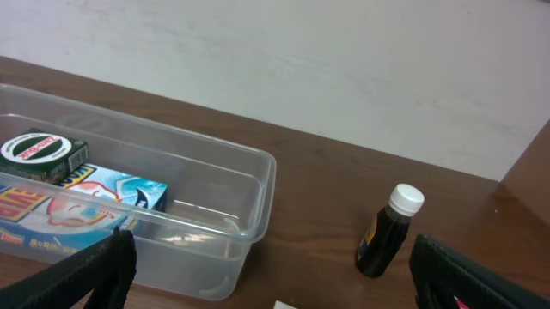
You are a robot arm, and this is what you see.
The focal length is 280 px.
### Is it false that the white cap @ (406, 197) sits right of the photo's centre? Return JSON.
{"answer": "no"}

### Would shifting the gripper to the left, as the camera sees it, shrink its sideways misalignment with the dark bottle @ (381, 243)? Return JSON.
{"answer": "no"}

